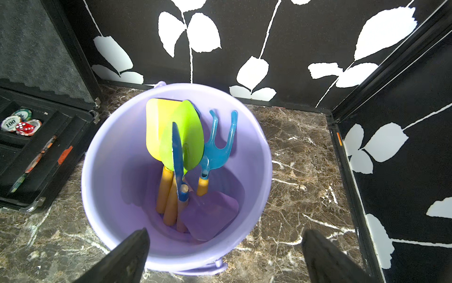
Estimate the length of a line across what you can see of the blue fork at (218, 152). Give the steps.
Actual size: about 4.4 cm
Edges: (204, 150), (229, 155)
Size in pixels = sqrt((229 - 204)^2 + (155 - 150)^2) = 25 px
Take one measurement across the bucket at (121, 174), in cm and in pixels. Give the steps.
Actual size: about 20.3 cm
Edges: (96, 134), (259, 217)
Size in pixels = sqrt((259 - 96)^2 + (217 - 134)^2) = 183 px
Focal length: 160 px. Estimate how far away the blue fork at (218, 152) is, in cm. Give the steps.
Depth = focal length * actual size / size in pixels = 160 * 4.4 / 25 = 28.2 cm
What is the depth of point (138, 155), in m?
0.235
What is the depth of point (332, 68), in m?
0.395
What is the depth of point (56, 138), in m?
0.333
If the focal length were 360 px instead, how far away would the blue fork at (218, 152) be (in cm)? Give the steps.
Depth = focal length * actual size / size in pixels = 360 * 4.4 / 25 = 63.4 cm
